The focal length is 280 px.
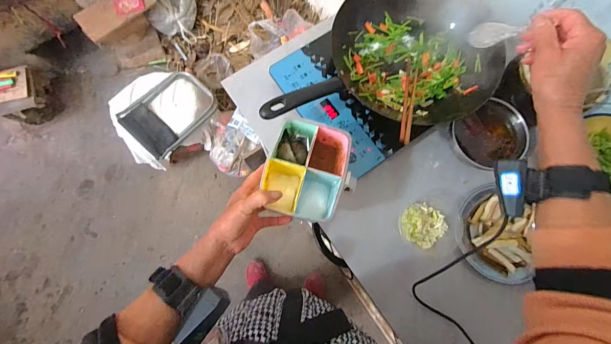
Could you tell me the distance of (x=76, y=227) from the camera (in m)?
1.214

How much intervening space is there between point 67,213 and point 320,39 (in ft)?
4.327

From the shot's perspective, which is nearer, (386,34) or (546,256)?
(546,256)

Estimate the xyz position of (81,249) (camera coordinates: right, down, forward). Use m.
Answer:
(-0.947, 0.328, 1.197)

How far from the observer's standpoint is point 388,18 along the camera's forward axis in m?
0.591

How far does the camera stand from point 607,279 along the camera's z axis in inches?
10.63

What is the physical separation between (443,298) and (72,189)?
1502mm

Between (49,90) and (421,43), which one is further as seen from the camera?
(49,90)

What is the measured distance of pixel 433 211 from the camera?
0.553 meters

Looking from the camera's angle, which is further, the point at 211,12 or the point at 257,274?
the point at 211,12

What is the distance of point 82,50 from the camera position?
134.8 centimetres

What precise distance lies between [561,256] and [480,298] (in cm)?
29.7

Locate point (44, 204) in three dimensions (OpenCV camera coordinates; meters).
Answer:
(-1.135, 0.140, 1.232)

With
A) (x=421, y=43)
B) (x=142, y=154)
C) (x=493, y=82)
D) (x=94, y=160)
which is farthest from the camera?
(x=94, y=160)

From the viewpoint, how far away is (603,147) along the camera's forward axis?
1.860 ft

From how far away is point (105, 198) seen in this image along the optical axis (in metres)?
1.271

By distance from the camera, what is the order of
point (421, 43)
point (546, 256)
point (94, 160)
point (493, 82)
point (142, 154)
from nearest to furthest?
point (546, 256) < point (493, 82) < point (421, 43) < point (142, 154) < point (94, 160)

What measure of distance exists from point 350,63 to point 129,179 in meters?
1.180

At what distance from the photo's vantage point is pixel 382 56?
1.935 ft

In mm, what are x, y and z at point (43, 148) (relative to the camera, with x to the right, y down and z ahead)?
(-1215, -109, 1317)

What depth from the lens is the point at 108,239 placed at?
121.3 centimetres

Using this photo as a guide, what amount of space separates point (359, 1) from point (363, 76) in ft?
0.468

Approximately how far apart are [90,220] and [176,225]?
0.364 metres
